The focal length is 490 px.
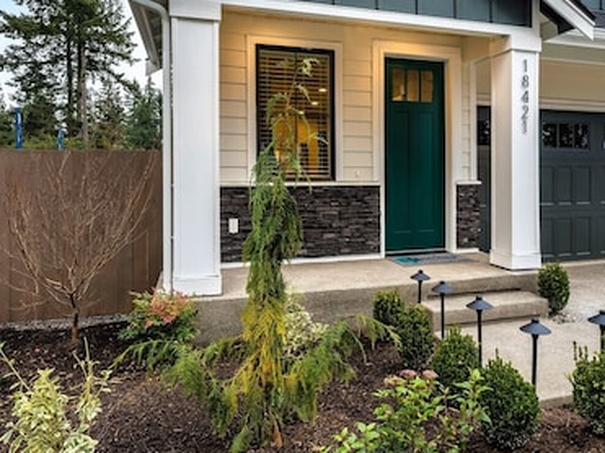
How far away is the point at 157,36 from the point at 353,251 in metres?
3.86

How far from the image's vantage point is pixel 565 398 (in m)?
3.09

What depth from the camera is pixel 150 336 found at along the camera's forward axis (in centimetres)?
407

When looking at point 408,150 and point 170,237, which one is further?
point 408,150

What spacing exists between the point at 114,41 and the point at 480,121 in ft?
61.1

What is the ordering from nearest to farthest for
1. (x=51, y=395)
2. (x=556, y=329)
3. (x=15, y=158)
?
(x=51, y=395), (x=556, y=329), (x=15, y=158)

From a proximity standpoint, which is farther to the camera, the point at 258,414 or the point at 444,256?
the point at 444,256

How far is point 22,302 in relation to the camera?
5.49 metres

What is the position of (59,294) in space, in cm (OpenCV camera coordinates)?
(-244, 66, 551)

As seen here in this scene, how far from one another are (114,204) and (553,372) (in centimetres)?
436

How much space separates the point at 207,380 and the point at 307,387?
21.1 inches

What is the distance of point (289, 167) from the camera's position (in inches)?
108

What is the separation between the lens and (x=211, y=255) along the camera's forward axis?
4.41m

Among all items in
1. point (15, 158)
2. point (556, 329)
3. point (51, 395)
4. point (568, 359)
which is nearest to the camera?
point (51, 395)

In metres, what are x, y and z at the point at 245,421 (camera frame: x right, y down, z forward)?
(-0.29, 1.05, 2.85)

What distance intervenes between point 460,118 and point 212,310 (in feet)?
13.1

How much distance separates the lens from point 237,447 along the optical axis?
2.65m

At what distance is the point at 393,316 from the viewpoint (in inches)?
154

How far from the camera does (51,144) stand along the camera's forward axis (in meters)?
14.5

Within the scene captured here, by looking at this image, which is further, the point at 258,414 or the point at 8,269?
the point at 8,269

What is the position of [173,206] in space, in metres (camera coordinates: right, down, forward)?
(-1.07, -0.19, 4.37)

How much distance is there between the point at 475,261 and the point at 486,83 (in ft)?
8.40

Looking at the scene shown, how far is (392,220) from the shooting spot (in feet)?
20.5
